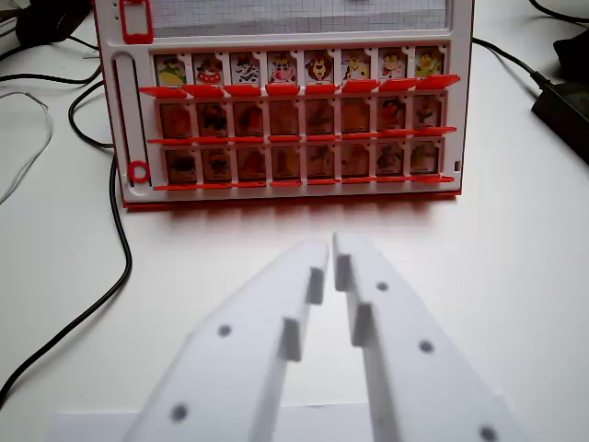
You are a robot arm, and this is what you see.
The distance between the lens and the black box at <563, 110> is 33.1cm.
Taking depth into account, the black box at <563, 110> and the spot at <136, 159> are 42.6cm apart.
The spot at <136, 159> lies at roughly 27.9cm from the camera.
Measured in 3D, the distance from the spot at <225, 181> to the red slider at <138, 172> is 7.4cm.
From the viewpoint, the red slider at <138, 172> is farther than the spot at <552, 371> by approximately 6.8cm.
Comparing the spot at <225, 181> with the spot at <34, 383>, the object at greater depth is the spot at <225, 181>.
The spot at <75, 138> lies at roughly 34.7cm from the camera.
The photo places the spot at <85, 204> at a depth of 29.6cm.
